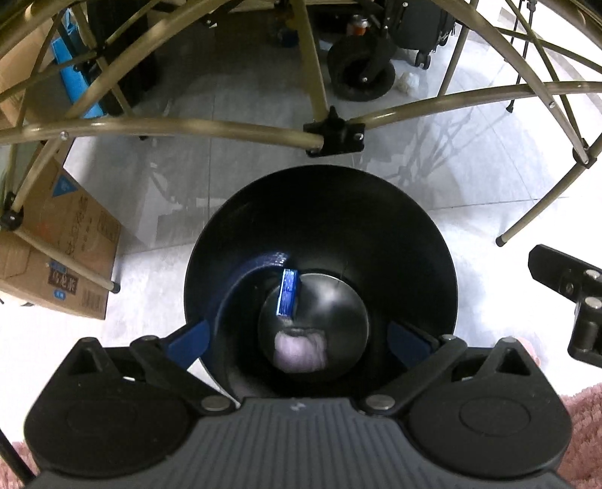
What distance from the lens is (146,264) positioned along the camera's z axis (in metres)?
0.518

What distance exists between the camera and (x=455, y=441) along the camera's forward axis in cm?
4.0

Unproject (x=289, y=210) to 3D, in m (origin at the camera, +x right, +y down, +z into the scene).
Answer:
(-0.010, -0.043, 0.286)

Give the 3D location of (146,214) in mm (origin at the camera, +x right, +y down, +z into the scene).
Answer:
(-343, -85, 561)

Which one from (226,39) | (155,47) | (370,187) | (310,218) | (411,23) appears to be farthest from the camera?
(226,39)

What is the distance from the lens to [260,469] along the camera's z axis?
39mm

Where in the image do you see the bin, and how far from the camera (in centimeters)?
(414, 233), 24.7 centimeters

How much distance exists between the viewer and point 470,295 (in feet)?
1.573

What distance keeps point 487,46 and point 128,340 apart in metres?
1.917

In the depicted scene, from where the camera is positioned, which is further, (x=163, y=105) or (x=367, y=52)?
(x=163, y=105)

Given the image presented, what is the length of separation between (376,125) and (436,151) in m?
0.513

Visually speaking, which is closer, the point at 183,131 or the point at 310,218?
the point at 183,131

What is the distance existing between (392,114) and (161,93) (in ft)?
2.779

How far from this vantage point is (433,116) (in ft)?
2.177

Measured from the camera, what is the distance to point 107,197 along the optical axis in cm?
58.3

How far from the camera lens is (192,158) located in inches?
24.19

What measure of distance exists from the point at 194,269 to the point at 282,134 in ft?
0.416

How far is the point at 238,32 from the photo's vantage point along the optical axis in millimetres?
880
